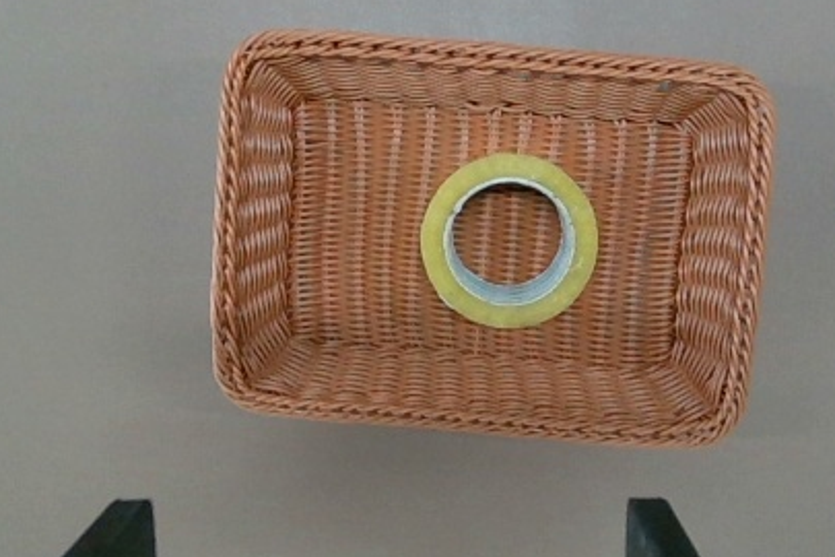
### Would someone be mistaken to describe the tape as bigger than the brown wicker basket at (x=347, y=128)? Return JSON.
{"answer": "yes"}

### Which would leave more of the scene visible when the robot holds it up to its camera, the tape or the brown wicker basket at (x=347, y=128)? Return JSON.
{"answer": "the tape"}

